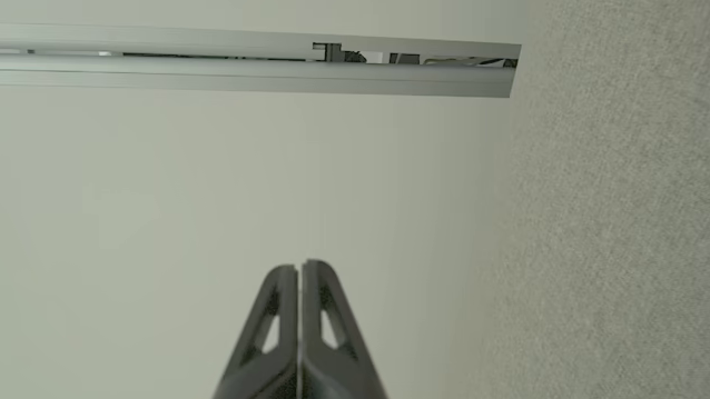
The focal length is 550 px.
foreground pick, the spot at pixel x=179, y=47 vs the spot at pixel x=414, y=172: the spot at pixel x=179, y=47
the spot at pixel x=107, y=307 z-depth: 760 millimetres
the spot at pixel x=536, y=276 camera range: 305 millimetres
measured depth of the spot at pixel x=559, y=146: 295 millimetres
line length the spot at pixel x=536, y=276 to the spot at pixel x=179, y=47: 488 millimetres
